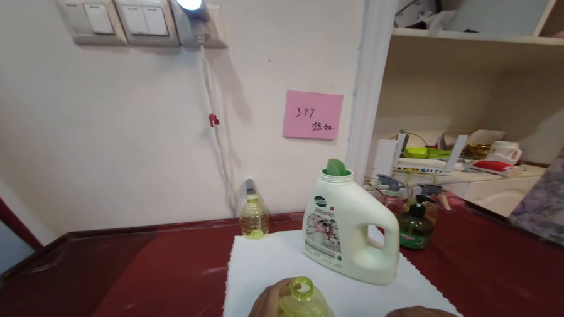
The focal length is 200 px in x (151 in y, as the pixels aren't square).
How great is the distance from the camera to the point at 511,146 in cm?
77.4

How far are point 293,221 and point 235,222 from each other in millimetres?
170

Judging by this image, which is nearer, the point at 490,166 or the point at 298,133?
the point at 298,133

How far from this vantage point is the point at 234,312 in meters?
0.295

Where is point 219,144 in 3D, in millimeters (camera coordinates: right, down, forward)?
(-149, -43, 486)

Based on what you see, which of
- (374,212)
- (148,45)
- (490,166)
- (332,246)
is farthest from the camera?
(490,166)

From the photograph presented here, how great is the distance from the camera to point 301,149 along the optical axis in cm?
52.8

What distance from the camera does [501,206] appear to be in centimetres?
80.8

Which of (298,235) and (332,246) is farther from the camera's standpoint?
(298,235)

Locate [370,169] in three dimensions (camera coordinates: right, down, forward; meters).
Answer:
(0.293, 0.050, 0.645)

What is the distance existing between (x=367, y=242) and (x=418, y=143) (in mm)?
794

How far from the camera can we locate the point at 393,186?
48.5cm

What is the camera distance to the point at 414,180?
0.674m

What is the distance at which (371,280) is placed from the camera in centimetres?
33.6

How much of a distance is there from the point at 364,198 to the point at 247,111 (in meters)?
0.349

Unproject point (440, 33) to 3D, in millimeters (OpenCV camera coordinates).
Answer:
(358, -373, 476)

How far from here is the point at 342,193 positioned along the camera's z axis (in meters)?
0.318

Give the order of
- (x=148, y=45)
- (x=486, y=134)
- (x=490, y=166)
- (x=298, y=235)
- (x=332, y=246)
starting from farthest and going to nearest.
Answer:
(x=486, y=134), (x=490, y=166), (x=298, y=235), (x=148, y=45), (x=332, y=246)

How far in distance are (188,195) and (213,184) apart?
79mm

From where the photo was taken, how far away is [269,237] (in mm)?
478

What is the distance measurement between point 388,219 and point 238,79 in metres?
0.459

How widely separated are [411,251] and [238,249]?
39.7 cm

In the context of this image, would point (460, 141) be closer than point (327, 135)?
No
